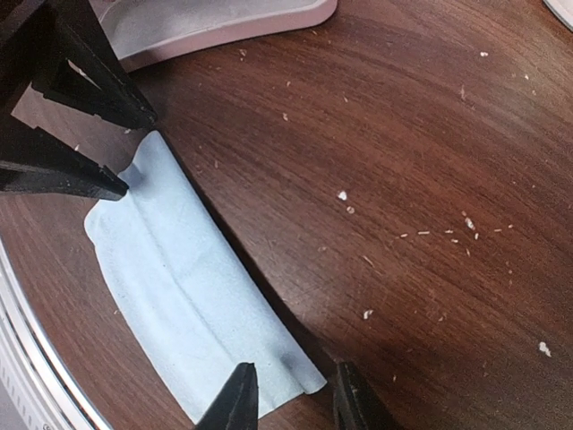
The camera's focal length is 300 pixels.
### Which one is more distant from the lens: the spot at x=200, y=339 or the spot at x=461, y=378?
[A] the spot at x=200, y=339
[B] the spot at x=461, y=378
[A] the spot at x=200, y=339

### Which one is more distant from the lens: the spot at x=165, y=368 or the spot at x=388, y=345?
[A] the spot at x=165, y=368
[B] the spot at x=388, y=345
[A] the spot at x=165, y=368

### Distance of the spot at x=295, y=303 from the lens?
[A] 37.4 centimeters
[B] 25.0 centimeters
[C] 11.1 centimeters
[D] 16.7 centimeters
[C] 11.1 centimeters

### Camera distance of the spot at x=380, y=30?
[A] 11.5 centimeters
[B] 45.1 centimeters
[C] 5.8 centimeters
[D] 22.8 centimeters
[A] 11.5 centimeters

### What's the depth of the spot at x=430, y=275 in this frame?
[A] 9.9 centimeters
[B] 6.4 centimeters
[A] 9.9 centimeters

